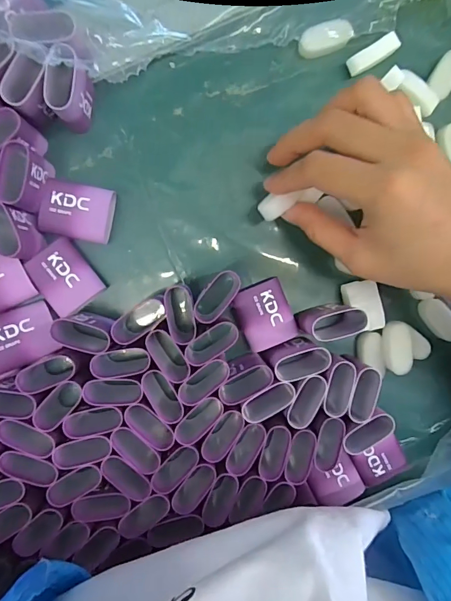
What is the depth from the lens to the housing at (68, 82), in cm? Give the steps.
Edges: (69, 45), (69, 128)
Actual span across the view ≈ 4.9 cm
Span in pixels = 128 - 45 = 83 px
Focal length ≈ 400 px
Depth = focal length × actual span / span in pixels = 400 × 4.9 / 83 = 23.6 cm
